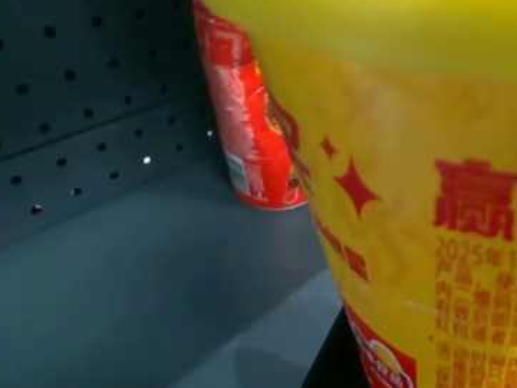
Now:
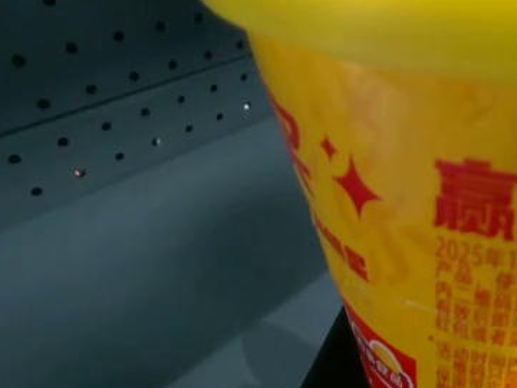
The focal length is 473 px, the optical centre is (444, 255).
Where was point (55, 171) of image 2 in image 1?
[10, 212]
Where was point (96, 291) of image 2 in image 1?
[55, 330]
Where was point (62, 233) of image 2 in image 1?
[20, 273]
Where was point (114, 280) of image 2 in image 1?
[73, 318]
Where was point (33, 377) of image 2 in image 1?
out of view
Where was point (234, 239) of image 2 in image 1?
[197, 269]
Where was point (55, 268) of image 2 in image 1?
[12, 309]
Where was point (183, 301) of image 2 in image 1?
[144, 335]
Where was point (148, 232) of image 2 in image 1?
[109, 267]
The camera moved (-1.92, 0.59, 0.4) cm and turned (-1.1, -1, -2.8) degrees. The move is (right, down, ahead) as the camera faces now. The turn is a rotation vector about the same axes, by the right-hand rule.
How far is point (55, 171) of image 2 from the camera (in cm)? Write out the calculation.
In image 1: (10, 212)
Lens distortion: small
Corrected for the turn = (10, 212) rotated by (1.1, 1, 2.8) degrees = (27, 183)
Shift in x = 27 - 55 = -28 px
Pixels from centre = 27 - 444 = -417 px
Depth = (focal length * move right - pixels from centre * move ahead) / shift = (473 * (-1.92) - (-417) * 0.4) / (-28) = (-908.16 - (-166.8)) / (-28) = -741.36 / (-28) = 26.5 cm
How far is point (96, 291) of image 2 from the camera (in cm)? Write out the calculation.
In image 1: (55, 330)
Lens distortion: small
Corrected for the turn = (55, 330) rotated by (1.1, 1, 2.8) degrees = (67, 301)
Shift in x = 67 - 96 = -29 px
Pixels from centre = 67 - 444 = -377 px
Depth = (focal length * move right - pixels from centre * move ahead) / shift = (473 * (-1.92) - (-377) * 0.4) / (-29) = (-908.16 - (-150.8)) / (-29) = -757.36 / (-29) = 26.1 cm
